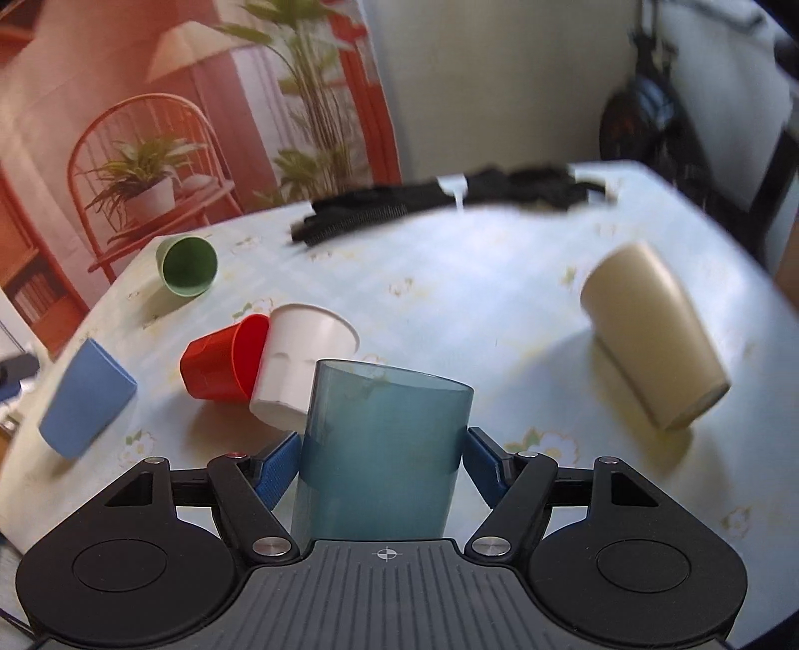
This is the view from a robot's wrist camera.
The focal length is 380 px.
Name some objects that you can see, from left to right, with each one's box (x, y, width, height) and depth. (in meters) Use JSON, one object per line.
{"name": "green cup", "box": [156, 235, 62, 63], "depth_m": 0.398}
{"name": "red cup", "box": [180, 314, 89, 88], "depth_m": 0.227}
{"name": "white cup", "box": [250, 304, 110, 129], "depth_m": 0.224}
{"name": "beige cup", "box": [581, 242, 149, 188], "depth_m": 0.176}

